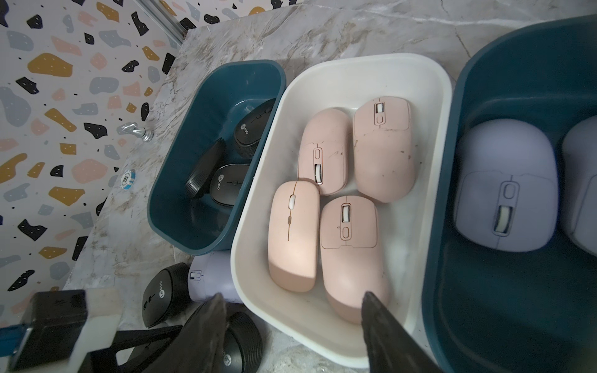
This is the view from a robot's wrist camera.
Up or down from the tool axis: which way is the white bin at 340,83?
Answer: Up
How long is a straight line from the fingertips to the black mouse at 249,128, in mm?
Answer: Roughly 245 mm
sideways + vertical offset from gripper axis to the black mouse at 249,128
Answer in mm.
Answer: 64 mm to the left / 23 mm up
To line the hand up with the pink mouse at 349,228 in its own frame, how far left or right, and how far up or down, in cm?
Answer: 5.0 cm to the right / 3.2 cm down
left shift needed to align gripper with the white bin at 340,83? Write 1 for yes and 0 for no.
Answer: 0
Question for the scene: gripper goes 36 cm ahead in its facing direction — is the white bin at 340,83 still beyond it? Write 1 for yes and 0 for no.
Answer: 0
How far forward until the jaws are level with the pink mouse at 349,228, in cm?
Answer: Roughly 9.5 cm
